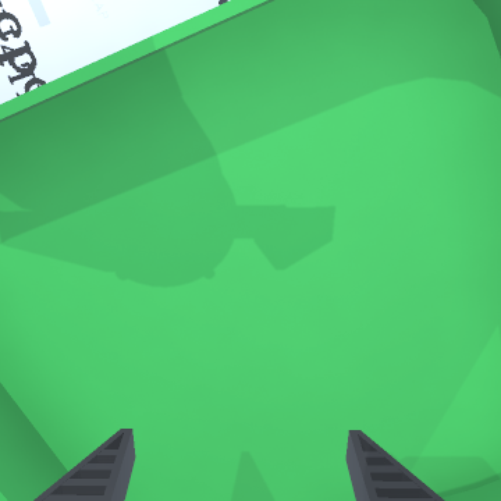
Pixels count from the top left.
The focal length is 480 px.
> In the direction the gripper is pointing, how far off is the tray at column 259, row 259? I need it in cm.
8.5
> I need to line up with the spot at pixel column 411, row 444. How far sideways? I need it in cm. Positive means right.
9.6
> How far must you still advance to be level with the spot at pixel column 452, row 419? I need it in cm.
9.1
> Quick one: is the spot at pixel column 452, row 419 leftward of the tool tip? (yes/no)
No
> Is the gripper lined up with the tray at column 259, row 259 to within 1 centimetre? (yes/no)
No
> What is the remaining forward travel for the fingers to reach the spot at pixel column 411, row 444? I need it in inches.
3.6
